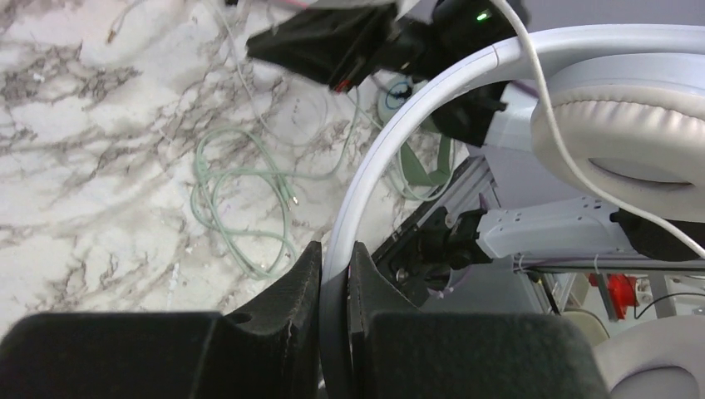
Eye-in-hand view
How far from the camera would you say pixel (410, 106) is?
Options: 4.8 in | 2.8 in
4.8 in
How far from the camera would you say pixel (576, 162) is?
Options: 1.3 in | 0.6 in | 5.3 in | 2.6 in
5.3 in
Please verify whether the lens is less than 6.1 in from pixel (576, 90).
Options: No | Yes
Yes
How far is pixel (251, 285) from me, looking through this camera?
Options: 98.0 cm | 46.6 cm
46.6 cm
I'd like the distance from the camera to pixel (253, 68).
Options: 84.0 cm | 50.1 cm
50.1 cm
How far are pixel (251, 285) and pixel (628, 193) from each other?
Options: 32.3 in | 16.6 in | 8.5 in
16.6 in
